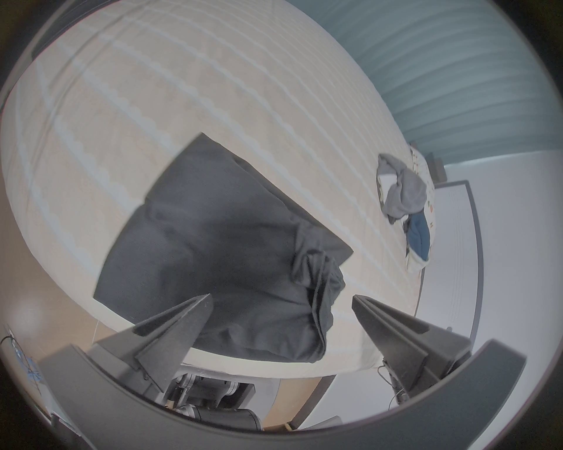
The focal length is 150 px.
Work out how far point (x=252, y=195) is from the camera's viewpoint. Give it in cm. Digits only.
17.4
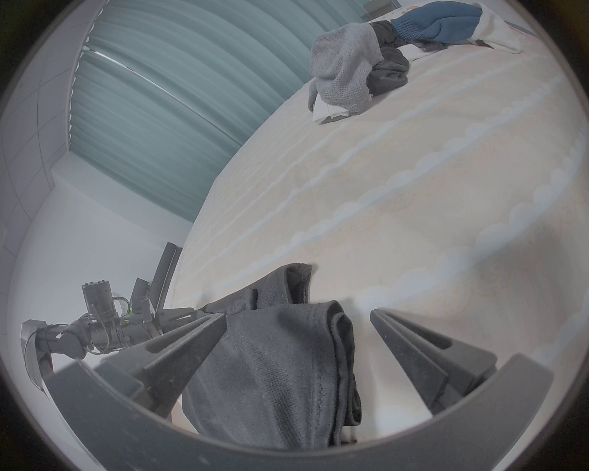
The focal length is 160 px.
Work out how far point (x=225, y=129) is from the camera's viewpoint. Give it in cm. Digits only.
122.8
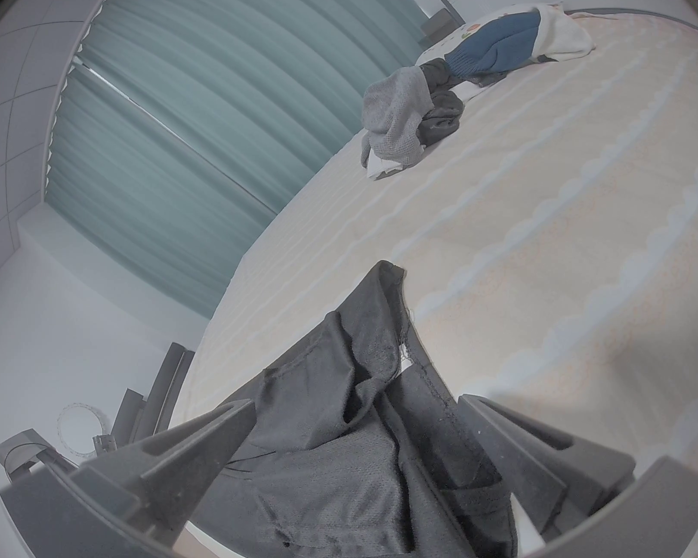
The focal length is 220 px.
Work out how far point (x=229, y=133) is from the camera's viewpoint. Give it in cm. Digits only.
123.9
